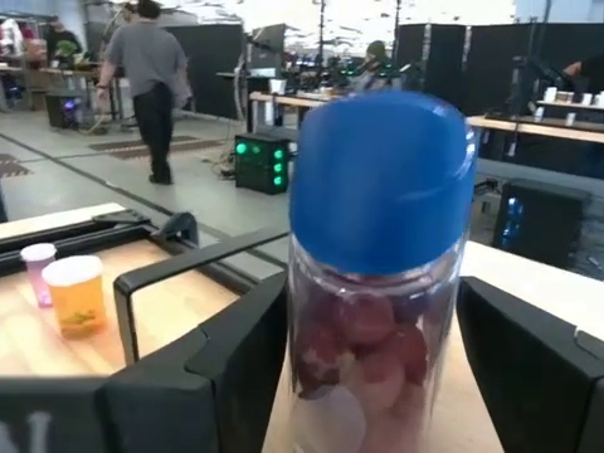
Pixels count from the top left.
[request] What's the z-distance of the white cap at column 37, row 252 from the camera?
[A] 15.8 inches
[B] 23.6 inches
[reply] [A] 15.8 inches
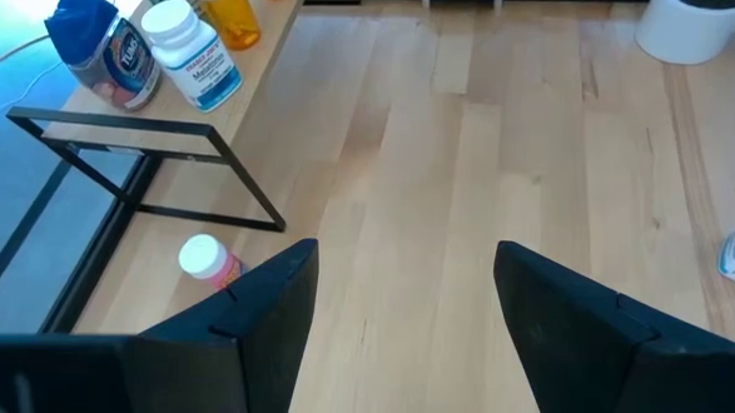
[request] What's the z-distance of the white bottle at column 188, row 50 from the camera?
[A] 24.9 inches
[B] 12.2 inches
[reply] [B] 12.2 inches
